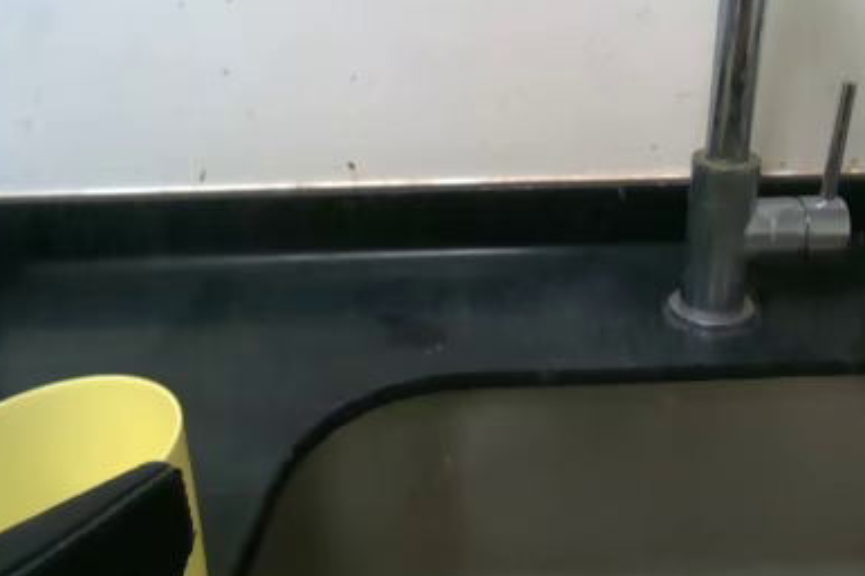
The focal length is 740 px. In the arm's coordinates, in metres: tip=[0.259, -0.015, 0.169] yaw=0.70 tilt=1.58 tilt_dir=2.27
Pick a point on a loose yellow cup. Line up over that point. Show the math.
Loose yellow cup: pixel (43, 480)
Spot straight below the gripper: below the image
Gap right in the image ≈ -0.178 m
Gap up in the image ≈ 0.111 m
Image right, in the arm's axes = (cos(yaw), sin(yaw)) = (cos(0.70), sin(0.70)) = (0.765, 0.644)
Image up, in the arm's axes = (-sin(yaw), cos(yaw)) = (-0.644, 0.765)
Move = gap right * image right + gap up * image up = -0.178 * (0.765, 0.644) + 0.111 * (-0.644, 0.765) = (-0.208, -0.030) m
Target = tip + move = (0.259, -0.015) + (-0.208, -0.030) = (0.051, -0.045) m
Length of the move = sqrt((-0.208)^2 + (-0.030)^2) = 0.210 m
Lined up before moving (within 0.02 m)? 0.210 >= 0.02, so no
